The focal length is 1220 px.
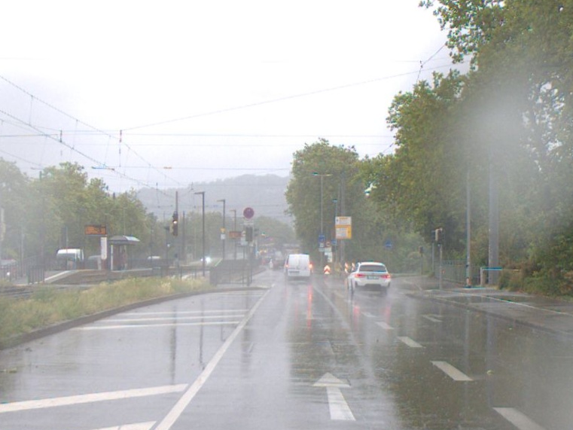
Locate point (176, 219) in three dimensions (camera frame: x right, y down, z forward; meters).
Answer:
(-5.51, 0.24, 61.39)

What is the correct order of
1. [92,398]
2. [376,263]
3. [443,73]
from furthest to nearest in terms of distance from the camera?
1. [376,263]
2. [443,73]
3. [92,398]

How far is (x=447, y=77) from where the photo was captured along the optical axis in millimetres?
46136

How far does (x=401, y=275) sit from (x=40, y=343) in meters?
34.5

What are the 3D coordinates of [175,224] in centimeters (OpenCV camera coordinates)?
(-556, 44, 6150)

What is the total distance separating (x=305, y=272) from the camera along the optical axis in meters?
76.3

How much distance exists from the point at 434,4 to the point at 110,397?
37.5 m

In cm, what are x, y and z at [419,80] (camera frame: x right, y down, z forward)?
(504, -481, 4598)

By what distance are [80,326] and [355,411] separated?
14089 mm

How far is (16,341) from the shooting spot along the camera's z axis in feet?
63.4

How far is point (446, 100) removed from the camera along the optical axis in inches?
1792

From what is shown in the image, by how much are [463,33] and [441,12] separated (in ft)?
3.94

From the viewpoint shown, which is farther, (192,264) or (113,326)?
(192,264)

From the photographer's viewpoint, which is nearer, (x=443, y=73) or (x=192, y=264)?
(x=443, y=73)

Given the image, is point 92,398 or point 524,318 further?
point 524,318

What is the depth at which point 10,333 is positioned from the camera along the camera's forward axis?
67.2 ft

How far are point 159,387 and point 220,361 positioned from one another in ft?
12.1

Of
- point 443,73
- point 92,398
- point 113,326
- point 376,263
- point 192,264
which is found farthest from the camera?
point 192,264

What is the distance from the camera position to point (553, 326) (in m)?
27.4

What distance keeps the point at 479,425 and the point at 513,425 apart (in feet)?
1.09

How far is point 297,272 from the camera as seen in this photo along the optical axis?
76.2 meters

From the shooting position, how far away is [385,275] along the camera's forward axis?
179ft

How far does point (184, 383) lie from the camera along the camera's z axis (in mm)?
14706
